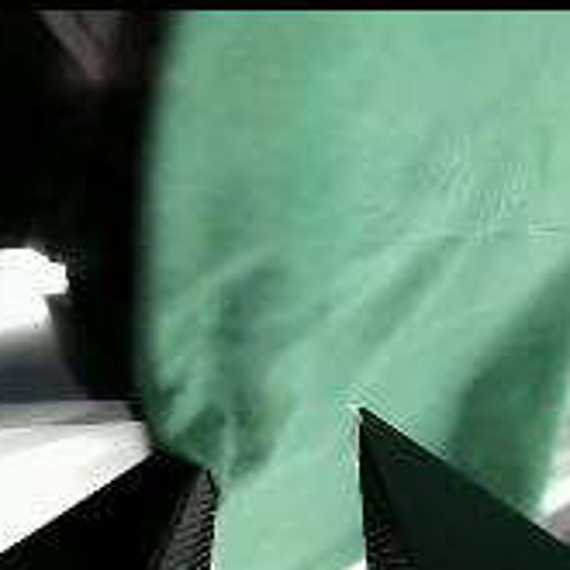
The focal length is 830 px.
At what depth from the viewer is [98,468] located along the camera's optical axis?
181 mm

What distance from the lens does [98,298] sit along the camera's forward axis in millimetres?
151

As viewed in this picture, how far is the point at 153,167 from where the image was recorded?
14.0 cm

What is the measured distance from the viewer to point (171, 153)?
13.9cm

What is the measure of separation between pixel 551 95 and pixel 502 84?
2.1 centimetres

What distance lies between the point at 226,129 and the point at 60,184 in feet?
0.10

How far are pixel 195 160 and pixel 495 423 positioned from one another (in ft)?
0.59

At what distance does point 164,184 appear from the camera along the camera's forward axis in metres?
0.14

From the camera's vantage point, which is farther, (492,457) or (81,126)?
(492,457)

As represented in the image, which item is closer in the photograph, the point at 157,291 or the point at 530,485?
the point at 157,291

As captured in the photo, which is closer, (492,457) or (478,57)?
(478,57)

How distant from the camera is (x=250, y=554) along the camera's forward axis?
25.4 cm

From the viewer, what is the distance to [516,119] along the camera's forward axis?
19.8cm

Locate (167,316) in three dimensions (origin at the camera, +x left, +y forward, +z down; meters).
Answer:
(0.022, 0.158, 0.006)

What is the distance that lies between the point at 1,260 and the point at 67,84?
31 millimetres

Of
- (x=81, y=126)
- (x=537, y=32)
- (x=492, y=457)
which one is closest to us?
(x=81, y=126)

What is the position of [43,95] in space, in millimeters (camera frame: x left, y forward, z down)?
(35, 123, -28)

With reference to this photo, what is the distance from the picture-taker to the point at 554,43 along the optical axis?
188 millimetres

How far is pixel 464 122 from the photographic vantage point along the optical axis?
18.5 cm

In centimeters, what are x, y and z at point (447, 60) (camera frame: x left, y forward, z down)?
(-3.3, 16.8, -4.5)

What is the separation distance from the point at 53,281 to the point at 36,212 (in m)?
0.01

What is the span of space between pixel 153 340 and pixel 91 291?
0.055 ft

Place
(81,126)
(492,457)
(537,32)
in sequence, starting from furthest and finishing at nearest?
(492,457) → (537,32) → (81,126)
